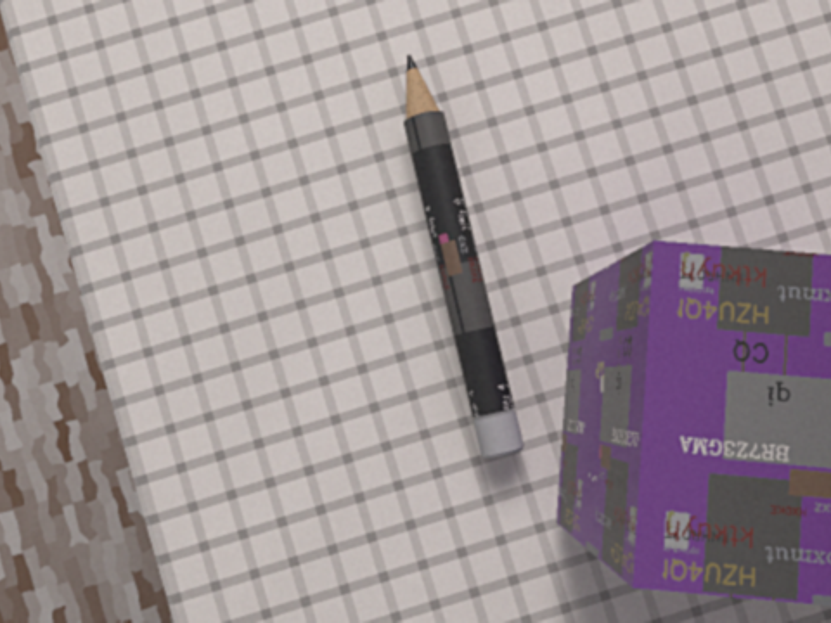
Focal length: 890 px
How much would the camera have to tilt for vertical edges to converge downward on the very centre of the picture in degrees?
5 degrees
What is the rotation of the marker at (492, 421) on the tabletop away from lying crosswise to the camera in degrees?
77 degrees
